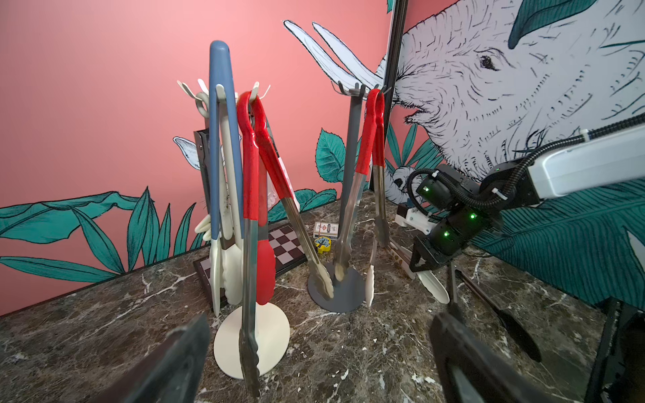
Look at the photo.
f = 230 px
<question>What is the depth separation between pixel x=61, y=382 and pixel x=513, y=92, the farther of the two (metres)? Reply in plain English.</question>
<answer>Pixel x=513, y=92 is farther by 0.239 metres.</answer>
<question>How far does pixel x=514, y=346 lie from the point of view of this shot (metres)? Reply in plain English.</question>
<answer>Roughly 0.437 metres from the viewpoint.</answer>
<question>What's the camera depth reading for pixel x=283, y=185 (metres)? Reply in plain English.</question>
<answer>I'd say 0.278 metres.</answer>
